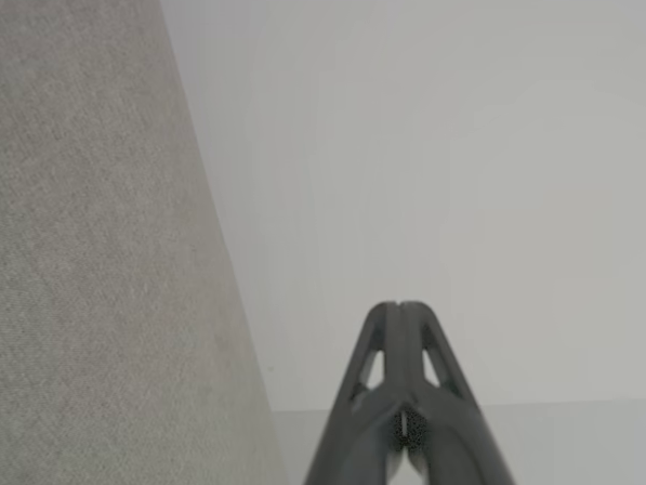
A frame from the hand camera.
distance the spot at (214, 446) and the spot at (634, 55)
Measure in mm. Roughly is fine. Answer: 484
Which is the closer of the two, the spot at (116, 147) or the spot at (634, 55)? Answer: spot at (116, 147)
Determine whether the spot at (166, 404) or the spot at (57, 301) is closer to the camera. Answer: spot at (57, 301)
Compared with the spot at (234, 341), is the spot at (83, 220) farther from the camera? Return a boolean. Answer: false
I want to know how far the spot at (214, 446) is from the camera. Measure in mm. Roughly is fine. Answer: 399
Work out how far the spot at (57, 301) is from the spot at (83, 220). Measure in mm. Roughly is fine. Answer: 41
